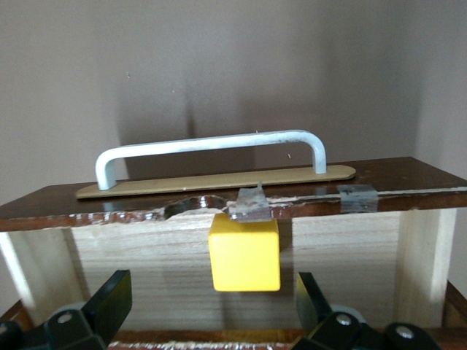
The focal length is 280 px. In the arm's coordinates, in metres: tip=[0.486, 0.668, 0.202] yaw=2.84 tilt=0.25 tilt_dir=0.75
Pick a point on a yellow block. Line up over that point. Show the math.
Yellow block: at (244, 249)
Spot straight below the gripper: (225, 243)
Error right in the image ≈ 0.013 m
Error up in the image ≈ -0.003 m
Image right, in the arm's axes = (cos(yaw), sin(yaw)) = (cos(2.84), sin(2.84)) = (-0.955, 0.297)
Image up, in the arm's axes = (-sin(yaw), cos(yaw)) = (-0.297, -0.955)
Move = error right × image right + error up × image up = 0.013 × (-0.955, 0.297) + (-0.003) × (-0.297, -0.955) = (-0.012, 0.007) m
New position = tip + move = (0.486, 0.668) + (-0.012, 0.007) = (0.474, 0.675) m
Distance to move = √((-0.012)² + 0.007²) = 0.014 m
Lined up to begin with (within 0.02 m)? 0.014 < 0.02, so yes
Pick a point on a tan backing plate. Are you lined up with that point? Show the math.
Tan backing plate: at (295, 175)
Spot straight below the gripper: (225, 243)
Error right in the image ≈ 0.047 m
Error up in the image ≈ 0.046 m
Image right, in the arm's axes = (cos(yaw), sin(yaw)) = (cos(2.84), sin(2.84)) = (-0.955, 0.297)
Image up, in the arm's axes = (-sin(yaw), cos(yaw)) = (-0.297, -0.955)
Move = error right × image right + error up × image up = 0.047 × (-0.955, 0.297) + 0.046 × (-0.297, -0.955) = (-0.059, -0.030) m
New position = tip + move = (0.486, 0.668) + (-0.059, -0.030) = (0.427, 0.638) m
Distance to move = √((-0.059)² + (-0.030)²) = 0.066 m
Lined up (within 0.02 m)? 0.066 ≥ 0.02, so no
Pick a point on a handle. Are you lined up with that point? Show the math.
Handle: at (258, 138)
Spot straight below the gripper: (225, 243)
Error right in the image ≈ 0.022 m
Error up in the image ≈ 0.072 m
Image right, in the arm's axes = (cos(yaw), sin(yaw)) = (cos(2.84), sin(2.84)) = (-0.955, 0.297)
Image up, in the arm's axes = (-sin(yaw), cos(yaw)) = (-0.297, -0.955)
Move = error right × image right + error up × image up = 0.022 × (-0.955, 0.297) + 0.072 × (-0.297, -0.955) = (-0.042, -0.062) m
New position = tip + move = (0.486, 0.668) + (-0.042, -0.062) = (0.444, 0.606) m
Distance to move = √((-0.042)² + (-0.062)²) = 0.075 m
Lined up (within 0.02 m)? 0.075 ≥ 0.02, so no
